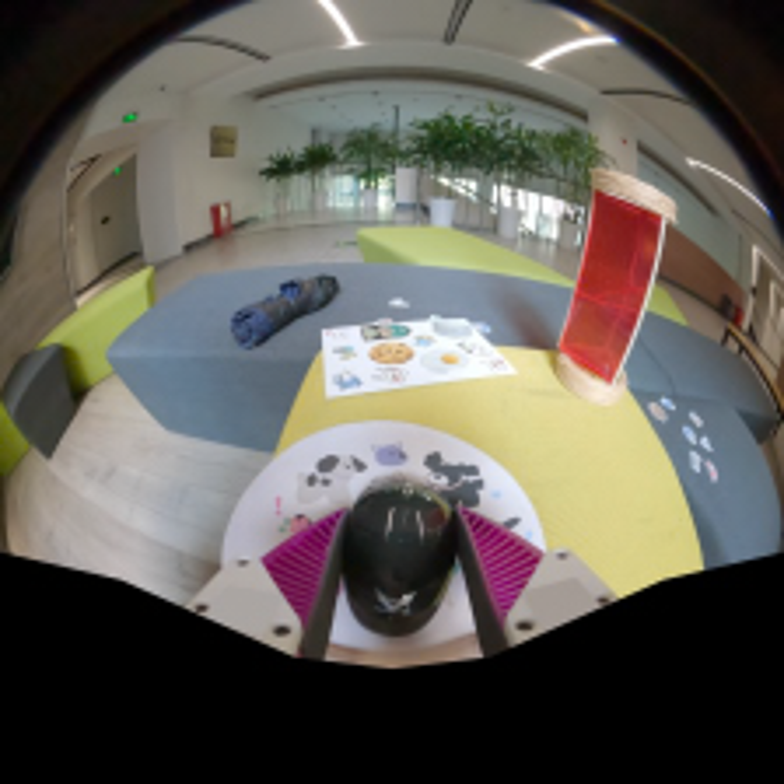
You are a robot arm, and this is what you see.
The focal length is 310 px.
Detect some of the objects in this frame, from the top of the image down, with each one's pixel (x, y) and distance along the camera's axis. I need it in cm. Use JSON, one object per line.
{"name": "green potted plant", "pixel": [365, 152], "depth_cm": 438.0}
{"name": "green potted plant", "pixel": [316, 159], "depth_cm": 440.1}
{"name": "white plant pot", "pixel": [404, 176], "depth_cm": 388.9}
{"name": "white plant pot", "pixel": [442, 211], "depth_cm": 317.0}
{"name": "red fire extinguisher box", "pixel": [218, 215], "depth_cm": 369.0}
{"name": "white plant pot", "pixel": [509, 218], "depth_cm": 322.7}
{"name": "white plant pot", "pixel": [568, 232], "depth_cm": 320.2}
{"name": "lime green bench", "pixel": [414, 246], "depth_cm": 95.8}
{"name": "folded blue umbrella", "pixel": [295, 299], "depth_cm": 50.0}
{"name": "white illustrated paper sheet", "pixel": [390, 355], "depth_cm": 34.9}

